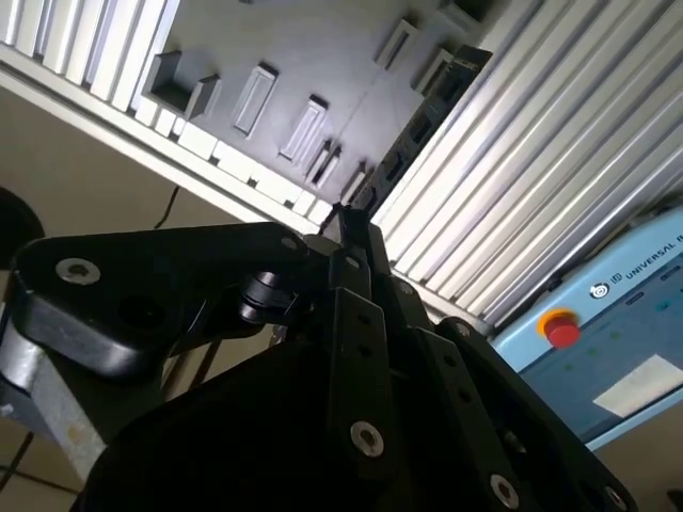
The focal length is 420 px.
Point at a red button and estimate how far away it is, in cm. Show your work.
Position in the image: (562, 333)
Opposite edges: (555, 317), (569, 345)
Size in pixels = √((569 - 555)² + (345 - 317)²) = 31 px
Physical size ≈ 3.0 cm
Depth = focal length · physical size / size in pixels = 420 · 3.0 / 31 = 40.6 cm
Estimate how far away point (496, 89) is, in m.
0.34
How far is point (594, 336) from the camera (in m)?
0.42
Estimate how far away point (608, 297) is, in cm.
38.7
